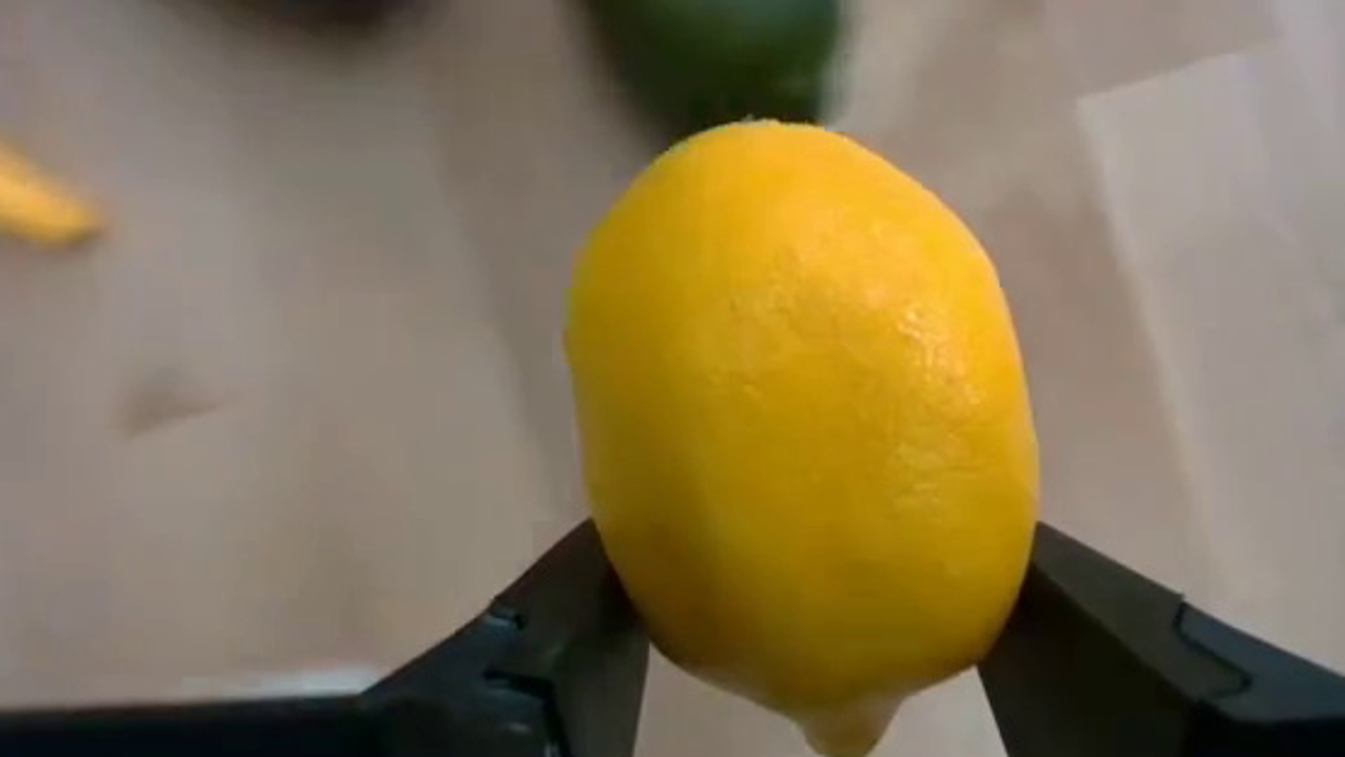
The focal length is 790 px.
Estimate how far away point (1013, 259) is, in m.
0.178
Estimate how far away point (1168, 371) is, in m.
0.175
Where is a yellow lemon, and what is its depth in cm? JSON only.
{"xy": [798, 427], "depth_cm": 7.0}
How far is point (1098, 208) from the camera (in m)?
0.177
